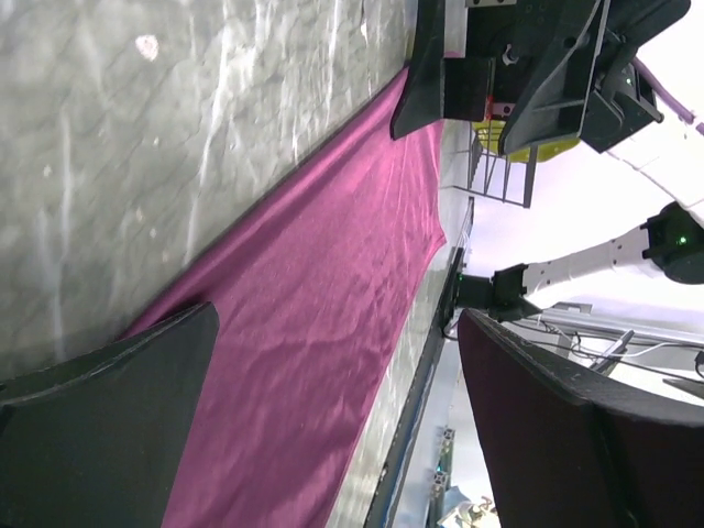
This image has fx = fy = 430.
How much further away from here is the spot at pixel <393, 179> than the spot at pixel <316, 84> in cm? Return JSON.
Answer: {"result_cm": 14.4}
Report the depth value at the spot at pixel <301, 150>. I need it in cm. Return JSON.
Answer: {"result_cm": 20.5}
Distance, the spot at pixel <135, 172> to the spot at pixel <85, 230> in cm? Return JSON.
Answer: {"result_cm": 2.2}
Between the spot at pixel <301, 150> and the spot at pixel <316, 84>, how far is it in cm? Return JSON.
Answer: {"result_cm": 3.5}
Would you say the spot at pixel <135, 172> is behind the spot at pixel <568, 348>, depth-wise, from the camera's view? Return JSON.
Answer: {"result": false}
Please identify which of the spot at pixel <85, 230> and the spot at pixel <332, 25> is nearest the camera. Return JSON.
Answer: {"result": "spot at pixel <85, 230>"}
